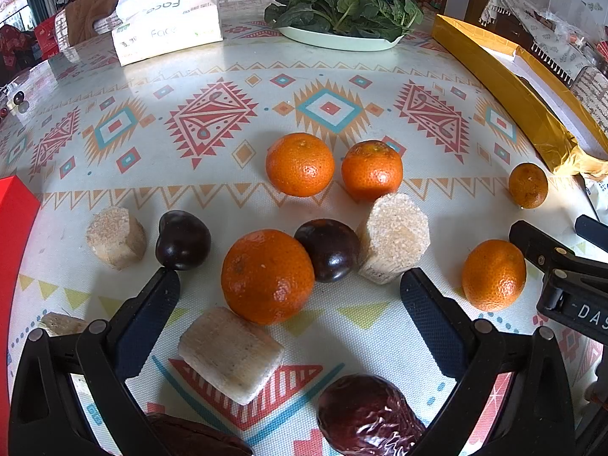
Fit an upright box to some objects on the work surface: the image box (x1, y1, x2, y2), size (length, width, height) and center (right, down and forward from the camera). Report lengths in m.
1. sugarcane piece: [356, 193, 430, 284], [0.034, 0.029, 0.027], [0.038, 0.008, 0.113] m
2. dark brown chestnut: [155, 210, 211, 270], [0.024, 0.022, 0.022], [-0.051, 0.010, 0.110] m
3. sugarcane piece: [86, 207, 147, 270], [0.031, 0.027, 0.019], [-0.094, 0.010, 0.110] m

